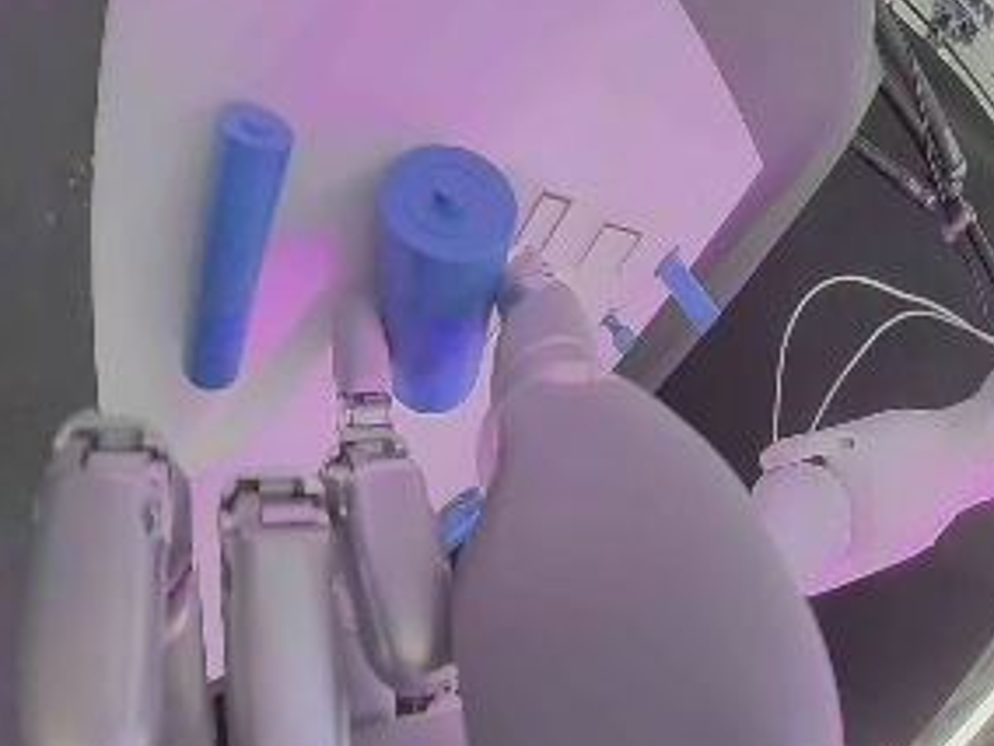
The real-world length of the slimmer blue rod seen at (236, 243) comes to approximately 1.9 in.
